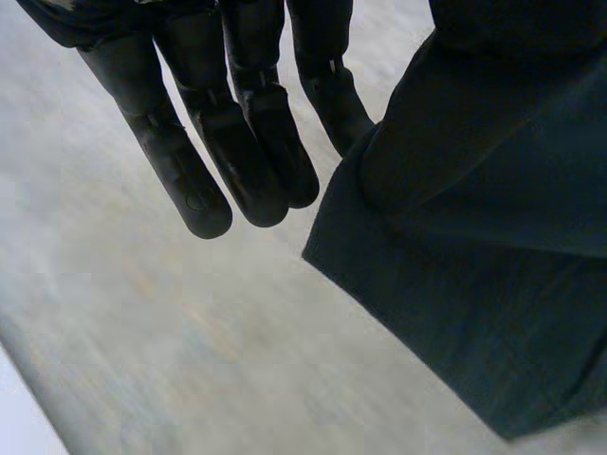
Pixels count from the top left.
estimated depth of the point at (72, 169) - 66 cm
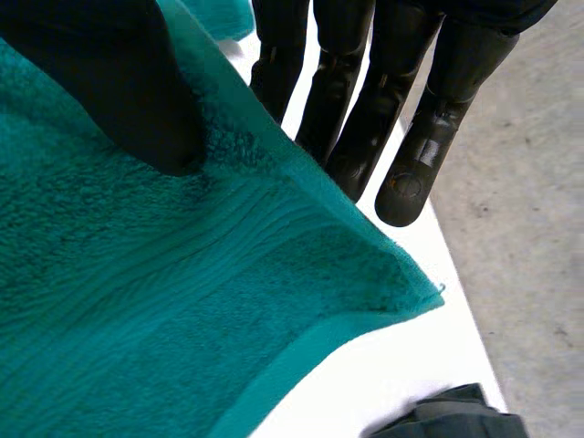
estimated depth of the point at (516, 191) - 55 cm
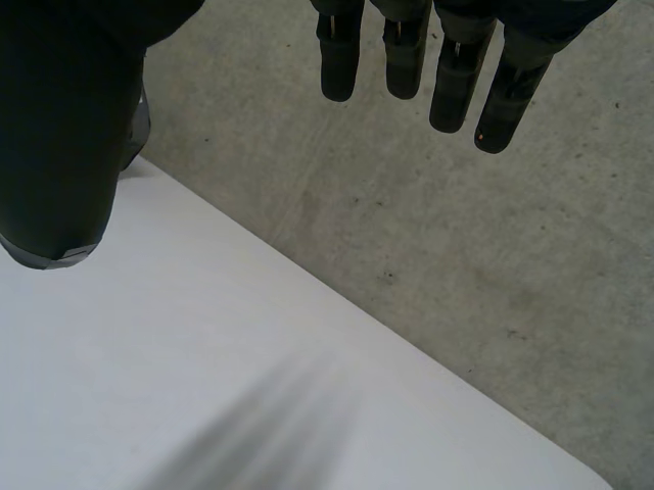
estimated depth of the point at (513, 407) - 62 cm
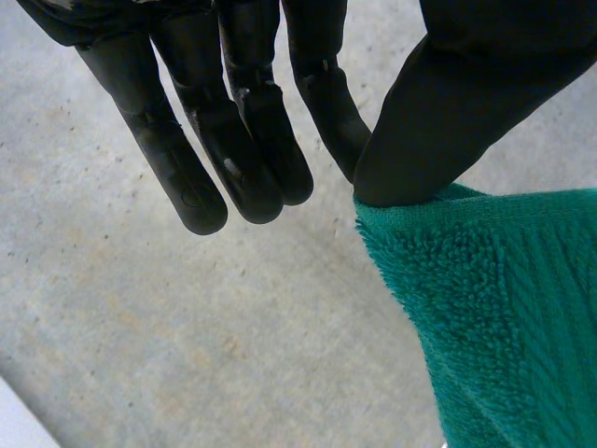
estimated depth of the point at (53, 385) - 66 cm
